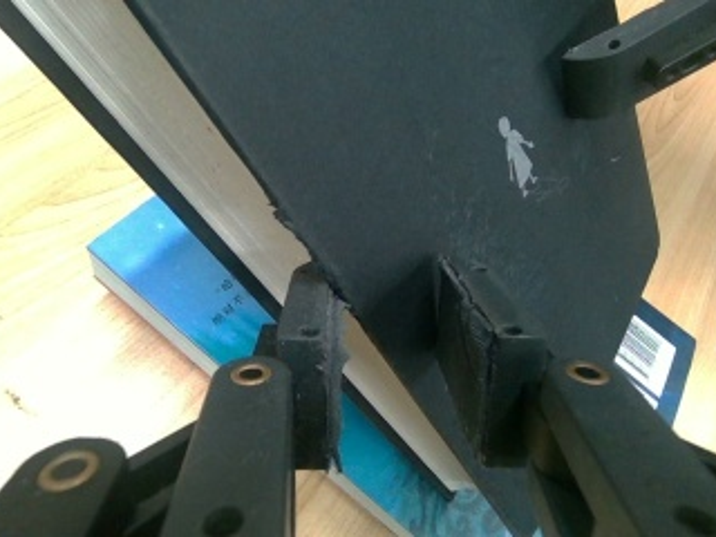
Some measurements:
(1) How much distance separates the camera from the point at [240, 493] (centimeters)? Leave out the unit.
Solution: 4.9
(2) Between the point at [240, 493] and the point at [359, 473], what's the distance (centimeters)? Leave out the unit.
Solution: 14.1
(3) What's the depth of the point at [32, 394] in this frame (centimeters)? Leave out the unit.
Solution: 18.8
